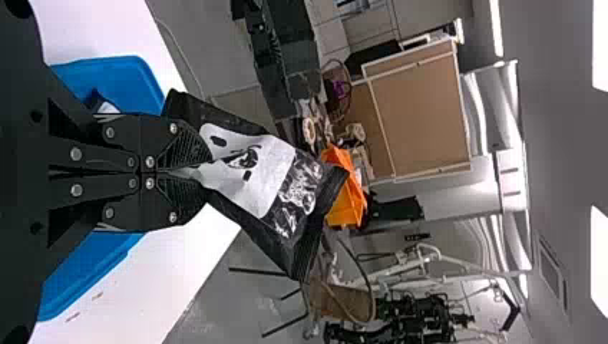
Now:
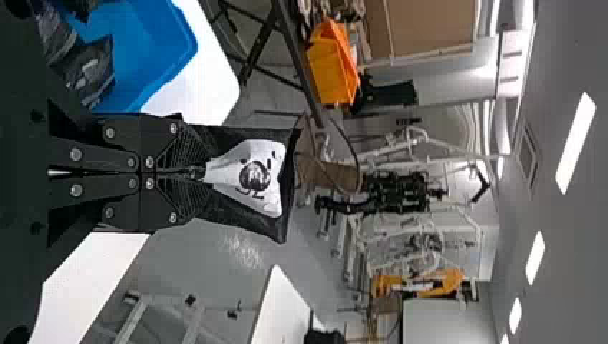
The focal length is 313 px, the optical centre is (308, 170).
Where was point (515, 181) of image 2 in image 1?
[545, 301]
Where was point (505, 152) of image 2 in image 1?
[525, 268]
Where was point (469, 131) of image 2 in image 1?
[482, 245]
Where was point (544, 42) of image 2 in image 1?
[536, 159]
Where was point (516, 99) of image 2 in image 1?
[524, 213]
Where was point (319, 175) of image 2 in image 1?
[327, 302]
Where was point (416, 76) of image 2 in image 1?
[420, 192]
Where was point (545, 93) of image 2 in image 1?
[552, 207]
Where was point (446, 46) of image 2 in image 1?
[445, 165]
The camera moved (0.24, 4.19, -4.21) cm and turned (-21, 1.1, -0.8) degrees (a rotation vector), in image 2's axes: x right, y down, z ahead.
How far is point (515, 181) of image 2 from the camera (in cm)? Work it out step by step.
In image 1: (545, 301)
Lens distortion: small
Corrected for the turn = (545, 301) rotated by (21, -1.1, 0.8) degrees = (517, 181)
Parallax in x = 517 - 515 = 2 px, too small to triangulate
Depth: about 514.1 cm
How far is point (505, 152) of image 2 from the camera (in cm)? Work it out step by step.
In image 1: (525, 268)
Lens distortion: small
Corrected for the turn = (525, 268) rotated by (21, -1.1, 0.8) degrees = (506, 153)
Parallax in x = 506 - 505 = 1 px, too small to triangulate
Depth: about 514.5 cm
